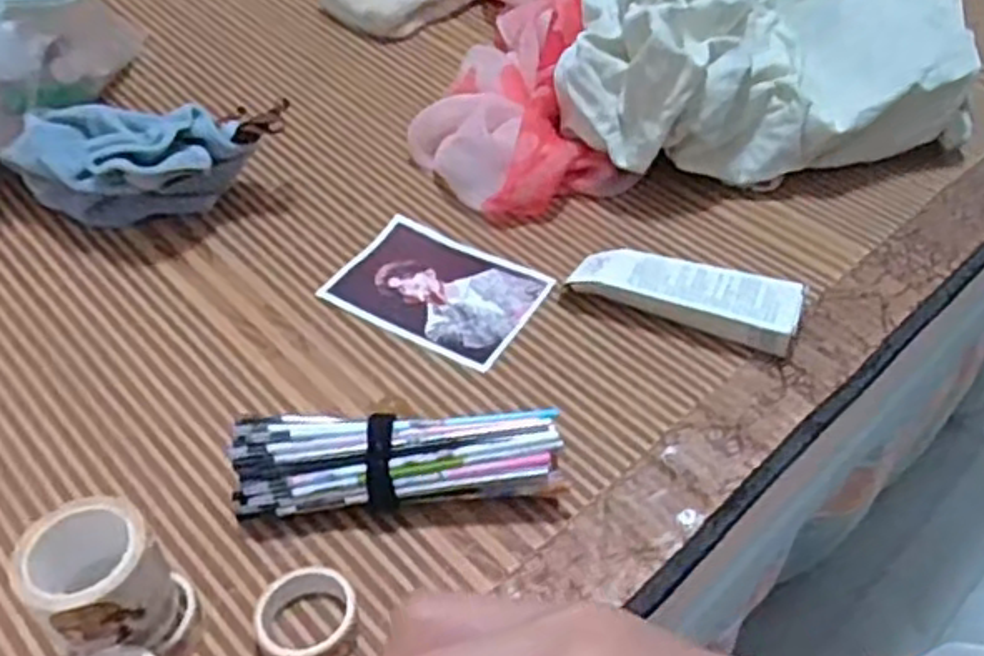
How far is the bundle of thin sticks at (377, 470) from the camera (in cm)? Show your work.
Endpoints: (231, 466), (557, 457)
Actual size ≈ 14.0 cm
Size in the image = √((557 − 231)² + (466 − 457)²) = 326 px
Focal length ≈ 930 px
Distance from the camera = focal length × actual size ÷ size in the image = 930 × 14.0 ÷ 326 = 39.9 cm
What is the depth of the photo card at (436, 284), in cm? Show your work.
Endpoints: (316, 293), (555, 282)
Actual size ≈ 12.9 cm
Size in the image = √((555 − 316)² + (293 − 282)²) = 239 px
Distance from the camera = focal length × actual size ÷ size in the image = 930 × 12.9 ÷ 239 = 50.2 cm
